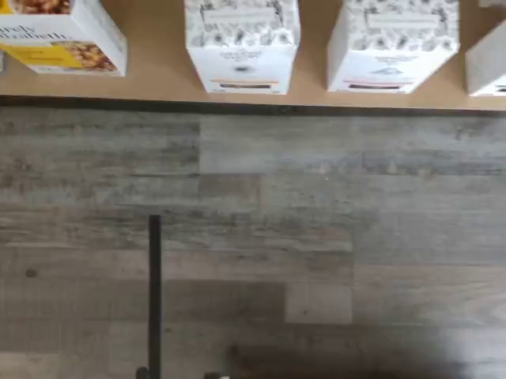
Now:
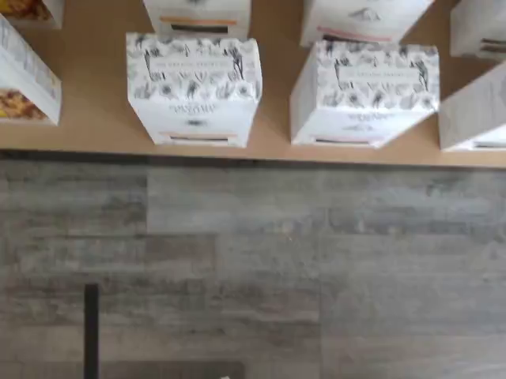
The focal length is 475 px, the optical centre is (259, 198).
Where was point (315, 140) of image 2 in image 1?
[348, 86]
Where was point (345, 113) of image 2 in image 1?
[374, 56]
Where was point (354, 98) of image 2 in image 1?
[381, 42]
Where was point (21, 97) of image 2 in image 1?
[97, 50]
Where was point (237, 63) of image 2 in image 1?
[278, 13]
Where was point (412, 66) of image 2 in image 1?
[433, 13]
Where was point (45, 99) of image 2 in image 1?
[115, 52]
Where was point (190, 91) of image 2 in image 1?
[238, 39]
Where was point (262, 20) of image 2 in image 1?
out of view
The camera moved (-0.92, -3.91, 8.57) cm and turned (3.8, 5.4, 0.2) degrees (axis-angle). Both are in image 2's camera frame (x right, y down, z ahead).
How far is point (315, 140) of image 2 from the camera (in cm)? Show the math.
In image 1: (348, 86)
Lens distortion: small
Without the rotation = (348, 86) rotated by (-3.8, -5.4, -0.2) degrees = (301, 120)
Disparity in y = 120 - 140 = -20 px
Pixels from centre = 120 - 198 = -78 px
Depth = (focal length · move down - pixels from centre · move ahead) / disparity = (475 · (-3.91) - (-78) · 8.57) / (-20) = (-1857.25 - (-668.46)) / (-20) = -1188.79 / (-20) = 59.4 cm
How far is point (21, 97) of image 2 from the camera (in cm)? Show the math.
In image 1: (97, 50)
Lens distortion: small
Without the rotation = (97, 50) rotated by (-3.8, -5.4, -0.2) degrees = (48, 80)
Disparity in x = 48 - 21 = 27 px
Pixels from centre = 48 - 259 = -211 px
Depth = (focal length · move right - pixels from centre · move ahead) / disparity = (475 · (-0.92) - (-211) · 8.57) / 27 = (-437 - (-1808.27)) / 27 = 1371.27 / 27 = 50.8 cm
